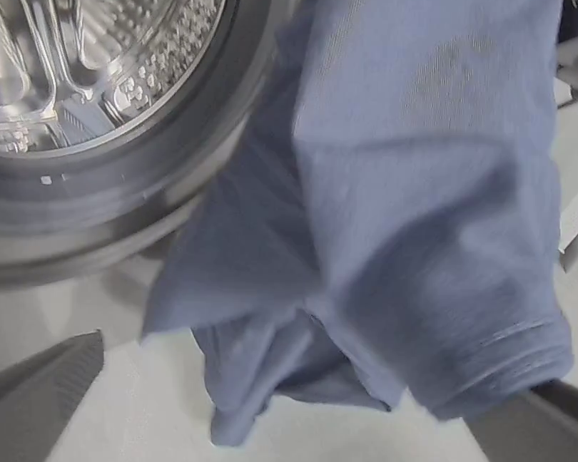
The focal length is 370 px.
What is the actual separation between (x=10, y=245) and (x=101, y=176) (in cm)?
10.2

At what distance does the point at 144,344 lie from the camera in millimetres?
552

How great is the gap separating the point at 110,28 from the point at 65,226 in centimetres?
35.6

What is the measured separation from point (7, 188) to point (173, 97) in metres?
0.19

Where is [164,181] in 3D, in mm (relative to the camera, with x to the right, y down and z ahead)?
(-114, -43, 325)

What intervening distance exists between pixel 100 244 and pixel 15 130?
10.62 inches

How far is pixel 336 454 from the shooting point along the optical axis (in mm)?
563

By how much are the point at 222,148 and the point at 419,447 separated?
0.63m

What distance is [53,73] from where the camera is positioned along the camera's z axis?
430 millimetres

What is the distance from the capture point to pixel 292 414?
1.924 feet

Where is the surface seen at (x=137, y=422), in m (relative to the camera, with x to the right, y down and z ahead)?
(-0.197, 0.269, 0.466)

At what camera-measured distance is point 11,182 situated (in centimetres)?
25.5

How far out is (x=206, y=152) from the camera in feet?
1.11

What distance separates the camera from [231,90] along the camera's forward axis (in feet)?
1.04

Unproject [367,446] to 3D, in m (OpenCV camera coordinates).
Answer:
(0.134, 0.366, 0.595)

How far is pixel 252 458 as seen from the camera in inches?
19.83

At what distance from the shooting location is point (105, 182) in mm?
303

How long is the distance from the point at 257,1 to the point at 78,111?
333 mm
